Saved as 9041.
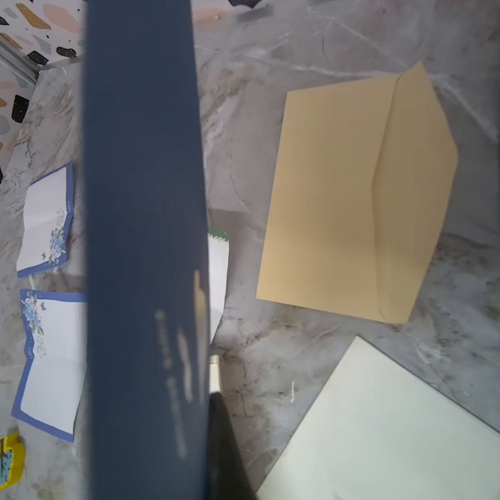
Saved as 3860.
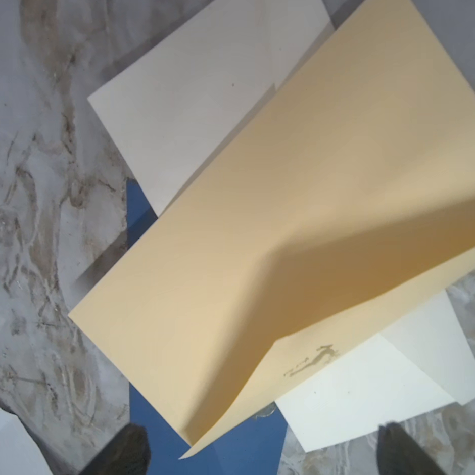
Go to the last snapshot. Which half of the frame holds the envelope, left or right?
right
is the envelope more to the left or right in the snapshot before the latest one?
right
